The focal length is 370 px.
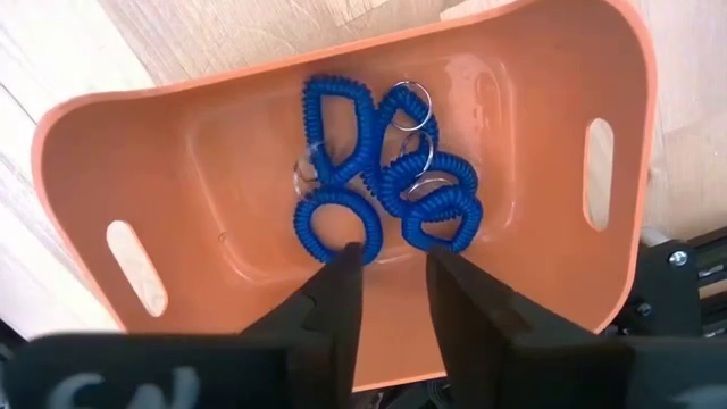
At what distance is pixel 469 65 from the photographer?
18.2cm

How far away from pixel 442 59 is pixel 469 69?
1.5 cm

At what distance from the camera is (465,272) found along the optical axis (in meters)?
0.085

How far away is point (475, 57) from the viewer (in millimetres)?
180

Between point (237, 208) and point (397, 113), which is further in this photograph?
point (237, 208)

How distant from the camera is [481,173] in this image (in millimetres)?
205

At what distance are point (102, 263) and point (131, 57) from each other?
0.104 meters

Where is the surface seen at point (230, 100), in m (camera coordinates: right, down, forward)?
(-0.067, -0.052, 0.186)

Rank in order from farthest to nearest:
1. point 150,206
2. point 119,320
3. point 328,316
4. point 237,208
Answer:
1. point 237,208
2. point 150,206
3. point 119,320
4. point 328,316

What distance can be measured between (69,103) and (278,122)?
0.300ft

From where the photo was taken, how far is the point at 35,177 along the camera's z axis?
12.0cm

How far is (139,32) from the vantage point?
0.579 ft

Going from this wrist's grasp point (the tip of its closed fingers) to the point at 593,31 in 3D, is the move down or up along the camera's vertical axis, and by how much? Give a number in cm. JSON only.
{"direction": "up", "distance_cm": 7.4}

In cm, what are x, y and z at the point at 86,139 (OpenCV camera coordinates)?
(-9.9, -2.3, 13.1)

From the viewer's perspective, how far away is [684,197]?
0.220m

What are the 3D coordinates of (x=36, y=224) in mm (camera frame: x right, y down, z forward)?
(-194, 12, 218)

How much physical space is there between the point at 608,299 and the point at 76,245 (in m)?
0.206

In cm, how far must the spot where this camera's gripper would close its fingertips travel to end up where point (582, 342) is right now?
5.8

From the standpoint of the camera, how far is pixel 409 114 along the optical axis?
183mm

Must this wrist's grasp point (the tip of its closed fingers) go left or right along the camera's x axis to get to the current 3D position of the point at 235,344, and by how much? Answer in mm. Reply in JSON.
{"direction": "left", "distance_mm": 23}

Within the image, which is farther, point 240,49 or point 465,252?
point 465,252

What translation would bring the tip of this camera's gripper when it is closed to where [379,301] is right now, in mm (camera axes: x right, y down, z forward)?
(-1, 36, 99)

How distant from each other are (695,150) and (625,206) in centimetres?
12.1

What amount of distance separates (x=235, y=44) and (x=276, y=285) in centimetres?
13.8

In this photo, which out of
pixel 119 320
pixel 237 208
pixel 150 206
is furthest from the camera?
pixel 237 208

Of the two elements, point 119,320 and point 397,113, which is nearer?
point 119,320

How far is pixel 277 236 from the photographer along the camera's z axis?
0.220 m
